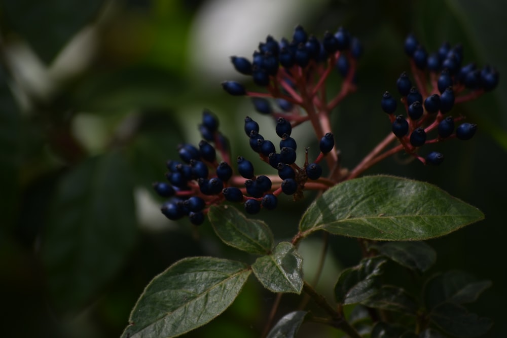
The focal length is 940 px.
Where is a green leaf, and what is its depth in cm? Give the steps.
Position in the image: (388, 211)
Edge pixels: (307, 211), (482, 214)
Size in the image = sqrt((482 - 307)**2 + (214 - 211)**2) = 175 px
Physical size ~ 6.0 cm
Depth = focal length * physical size / size in the image = 940 * 6.0 / 175 = 32.2 cm
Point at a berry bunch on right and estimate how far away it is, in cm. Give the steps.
Position in the image: (435, 97)
Edge pixels: (407, 152), (462, 46)
Size in the image = sqrt((462 - 407)**2 + (152 - 46)**2) = 119 px
Physical size ~ 4.6 cm
Depth = focal length * physical size / size in the image = 940 * 4.6 / 119 = 36.3 cm
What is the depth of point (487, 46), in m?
0.463
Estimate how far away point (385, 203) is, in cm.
32.4
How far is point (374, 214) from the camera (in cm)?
32.3
